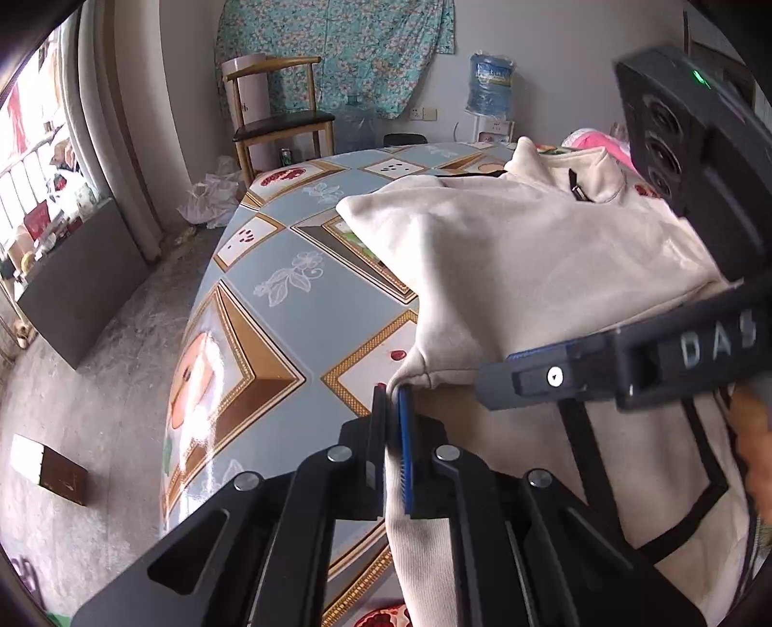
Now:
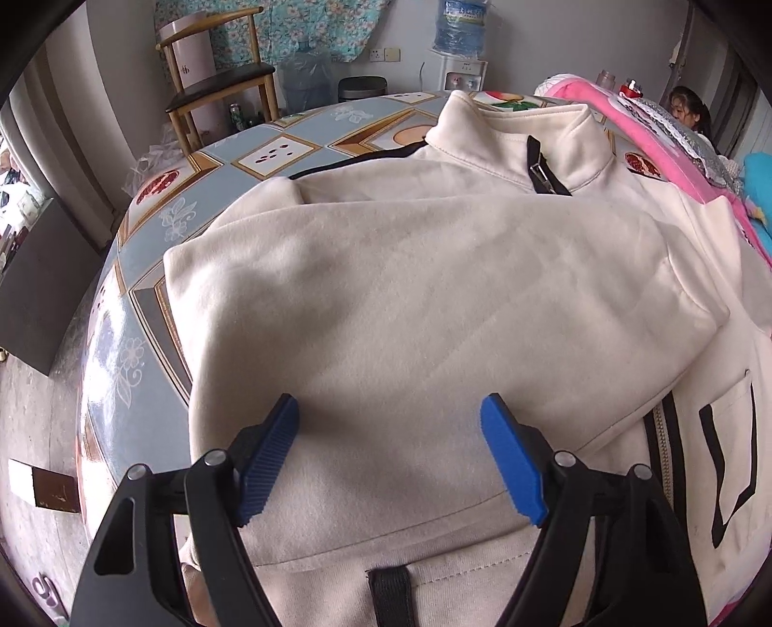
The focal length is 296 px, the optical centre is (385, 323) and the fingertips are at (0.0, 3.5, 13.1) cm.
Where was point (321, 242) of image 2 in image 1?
[467, 207]
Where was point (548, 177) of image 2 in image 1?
[584, 196]
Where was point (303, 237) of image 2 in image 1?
[455, 203]
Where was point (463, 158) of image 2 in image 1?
[531, 181]
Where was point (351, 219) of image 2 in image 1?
[480, 201]
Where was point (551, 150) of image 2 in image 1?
[583, 180]
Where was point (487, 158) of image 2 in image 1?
[546, 182]
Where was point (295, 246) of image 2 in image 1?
[452, 206]
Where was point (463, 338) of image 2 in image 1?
[559, 261]
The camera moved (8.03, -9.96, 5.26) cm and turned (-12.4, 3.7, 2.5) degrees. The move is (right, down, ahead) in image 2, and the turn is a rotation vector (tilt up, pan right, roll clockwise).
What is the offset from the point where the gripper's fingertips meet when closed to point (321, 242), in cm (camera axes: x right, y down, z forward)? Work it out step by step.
In image 1: (467, 207)
Lens distortion: too large to triangulate
Depth ≈ 14.8 cm
Right of the camera ≈ -3.4 cm
Down from the camera ≈ -4.3 cm
Offset = (right, down, depth) − fingertips = (-3.4, -4.3, 14.8) − (0.0, 3.5, 13.1) = (-3.4, -7.8, 1.7) cm
Between the fingers? no
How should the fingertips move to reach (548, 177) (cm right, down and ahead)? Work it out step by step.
In image 1: (584, 196)
Lens distortion: too large to triangulate
Depth ≈ 19.0 cm
Right of the camera ≈ 13.0 cm
Down from the camera ≈ -11.7 cm
Offset = (right, down, depth) − fingertips = (13.0, -11.7, 19.0) − (0.0, 3.5, 13.1) = (13.0, -15.2, 5.9) cm
Between the fingers? no
